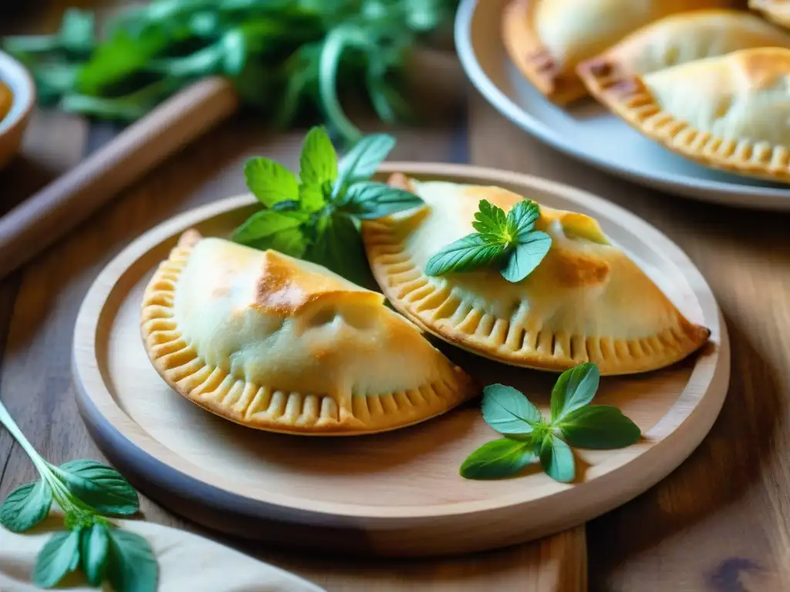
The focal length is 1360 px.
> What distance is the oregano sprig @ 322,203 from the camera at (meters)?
The oregano sprig @ 322,203 sits about 0.555 m away.
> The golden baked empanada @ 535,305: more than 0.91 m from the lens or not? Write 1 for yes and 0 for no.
0
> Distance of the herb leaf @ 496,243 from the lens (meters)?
Maybe 0.507 m.
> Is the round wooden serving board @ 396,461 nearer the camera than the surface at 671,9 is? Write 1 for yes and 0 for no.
1
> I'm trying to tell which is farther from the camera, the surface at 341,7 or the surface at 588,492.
The farther one is the surface at 341,7.
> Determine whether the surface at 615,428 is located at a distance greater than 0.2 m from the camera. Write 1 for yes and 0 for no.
1
